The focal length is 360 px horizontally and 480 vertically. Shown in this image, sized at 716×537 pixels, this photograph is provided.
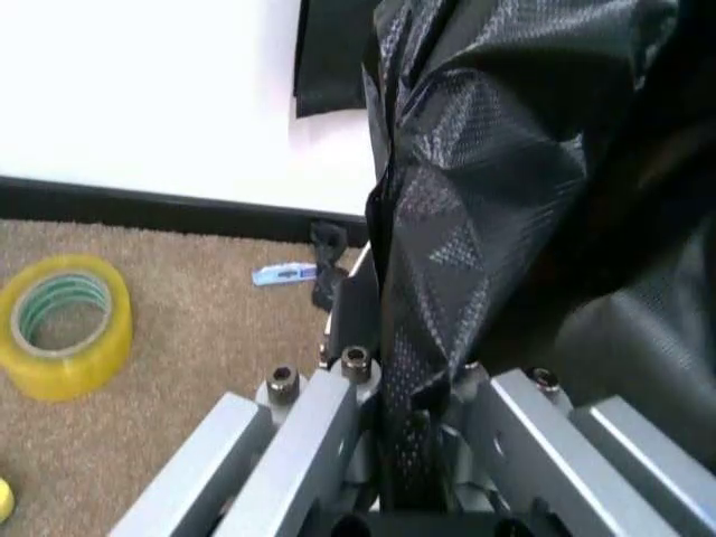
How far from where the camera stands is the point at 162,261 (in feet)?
1.666

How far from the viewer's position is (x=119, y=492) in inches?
14.49

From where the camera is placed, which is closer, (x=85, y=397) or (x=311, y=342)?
(x=85, y=397)

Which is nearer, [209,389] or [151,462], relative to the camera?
[151,462]

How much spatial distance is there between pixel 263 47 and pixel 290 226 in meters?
0.217

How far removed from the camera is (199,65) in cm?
40.8

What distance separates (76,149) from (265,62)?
244 millimetres

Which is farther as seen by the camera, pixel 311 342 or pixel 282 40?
pixel 311 342

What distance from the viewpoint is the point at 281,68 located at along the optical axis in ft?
1.416

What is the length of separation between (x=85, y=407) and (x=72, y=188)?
21.4 centimetres

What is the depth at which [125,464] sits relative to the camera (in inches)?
15.00

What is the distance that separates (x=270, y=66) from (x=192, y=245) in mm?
235

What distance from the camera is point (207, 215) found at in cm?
53.0

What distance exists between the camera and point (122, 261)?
487 mm

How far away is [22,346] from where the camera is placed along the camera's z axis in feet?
1.193

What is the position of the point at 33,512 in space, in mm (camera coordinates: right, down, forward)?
(-308, 171, 339)

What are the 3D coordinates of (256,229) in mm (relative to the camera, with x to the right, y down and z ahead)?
(-159, -48, 568)
